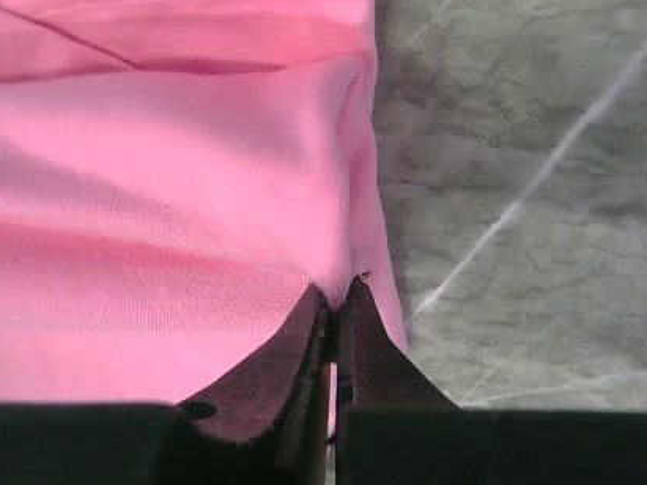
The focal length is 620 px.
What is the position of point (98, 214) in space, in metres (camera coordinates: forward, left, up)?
(0.171, 0.061, 0.008)

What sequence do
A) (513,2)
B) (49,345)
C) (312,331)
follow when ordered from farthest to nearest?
(49,345)
(513,2)
(312,331)

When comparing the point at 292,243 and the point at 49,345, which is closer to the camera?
the point at 292,243

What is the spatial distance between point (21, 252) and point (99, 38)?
0.065 metres

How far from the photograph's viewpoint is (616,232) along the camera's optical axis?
0.547 ft

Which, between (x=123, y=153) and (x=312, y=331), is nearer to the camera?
(x=312, y=331)

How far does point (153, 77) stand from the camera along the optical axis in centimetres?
16.6

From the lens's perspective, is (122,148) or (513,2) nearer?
(513,2)

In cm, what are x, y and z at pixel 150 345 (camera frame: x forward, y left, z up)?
(21.9, 6.0, -3.5)

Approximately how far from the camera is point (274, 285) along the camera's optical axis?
168mm

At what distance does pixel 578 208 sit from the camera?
0.545 feet

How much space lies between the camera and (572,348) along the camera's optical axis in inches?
7.62

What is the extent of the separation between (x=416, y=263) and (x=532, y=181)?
4.5 centimetres

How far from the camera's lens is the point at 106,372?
23.9 cm

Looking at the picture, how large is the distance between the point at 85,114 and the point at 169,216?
1.37 inches

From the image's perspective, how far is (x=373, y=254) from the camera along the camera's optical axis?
175 millimetres

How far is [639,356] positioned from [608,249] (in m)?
0.042

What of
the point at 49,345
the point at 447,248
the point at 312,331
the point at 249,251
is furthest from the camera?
the point at 49,345

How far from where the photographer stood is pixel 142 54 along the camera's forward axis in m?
0.173

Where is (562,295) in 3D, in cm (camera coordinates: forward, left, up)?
(18.3, -7.2, -1.6)

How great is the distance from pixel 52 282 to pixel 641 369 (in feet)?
0.589

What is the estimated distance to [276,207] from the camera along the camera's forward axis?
5.98 inches
